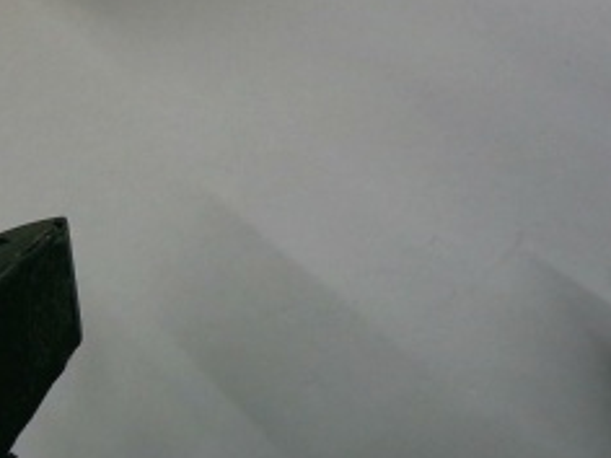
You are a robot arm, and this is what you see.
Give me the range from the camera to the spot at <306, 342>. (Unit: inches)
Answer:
4.5 in.
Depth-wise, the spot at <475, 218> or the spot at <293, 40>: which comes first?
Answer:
The spot at <475, 218>.
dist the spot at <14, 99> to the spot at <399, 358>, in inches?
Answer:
4.8 in.
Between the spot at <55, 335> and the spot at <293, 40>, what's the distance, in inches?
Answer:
3.9 in.
